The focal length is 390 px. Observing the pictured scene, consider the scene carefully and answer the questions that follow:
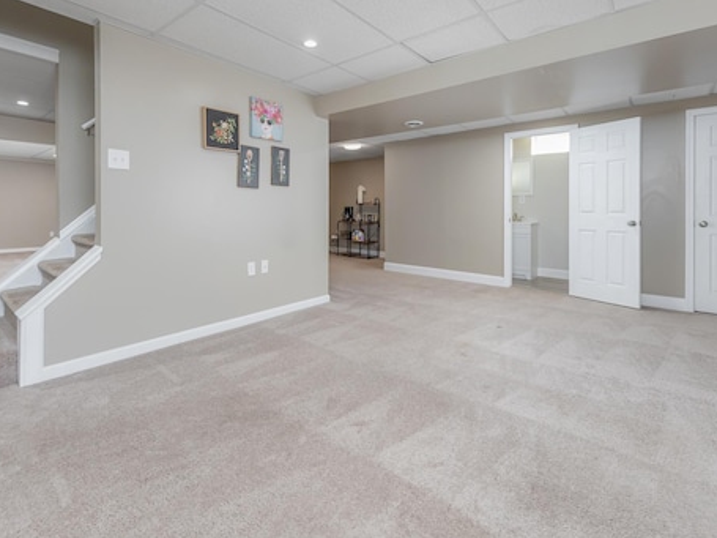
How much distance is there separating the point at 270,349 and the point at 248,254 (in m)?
1.06

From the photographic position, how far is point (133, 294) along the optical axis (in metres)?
2.94

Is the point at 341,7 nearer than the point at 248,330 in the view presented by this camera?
Yes

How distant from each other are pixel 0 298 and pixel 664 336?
5834mm

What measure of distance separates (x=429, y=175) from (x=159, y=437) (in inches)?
229

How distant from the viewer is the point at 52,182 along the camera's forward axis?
28.9 feet

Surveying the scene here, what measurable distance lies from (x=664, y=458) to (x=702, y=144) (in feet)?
13.4

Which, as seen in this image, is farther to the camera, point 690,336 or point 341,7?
point 690,336

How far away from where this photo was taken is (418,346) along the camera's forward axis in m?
3.28

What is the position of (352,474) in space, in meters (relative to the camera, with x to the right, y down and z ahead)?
(-0.03, 0.86, 1.70)

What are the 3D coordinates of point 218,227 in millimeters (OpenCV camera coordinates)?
(-1282, -383, 3474)

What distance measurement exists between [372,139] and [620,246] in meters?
4.19

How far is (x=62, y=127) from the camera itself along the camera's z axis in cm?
343

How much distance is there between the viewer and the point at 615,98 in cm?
394

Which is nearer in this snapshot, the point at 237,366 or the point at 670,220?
the point at 237,366

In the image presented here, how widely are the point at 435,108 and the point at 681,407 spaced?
3105mm

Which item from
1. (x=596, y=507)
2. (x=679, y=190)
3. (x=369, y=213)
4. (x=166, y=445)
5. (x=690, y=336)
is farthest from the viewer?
(x=369, y=213)

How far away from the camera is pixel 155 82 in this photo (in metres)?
2.90

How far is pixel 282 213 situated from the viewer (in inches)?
161

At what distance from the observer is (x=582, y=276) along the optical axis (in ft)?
16.7

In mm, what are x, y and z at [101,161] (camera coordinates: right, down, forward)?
(-1826, -767, 2657)

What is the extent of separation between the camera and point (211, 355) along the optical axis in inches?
118

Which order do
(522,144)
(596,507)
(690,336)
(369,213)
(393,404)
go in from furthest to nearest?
(369,213)
(522,144)
(690,336)
(393,404)
(596,507)
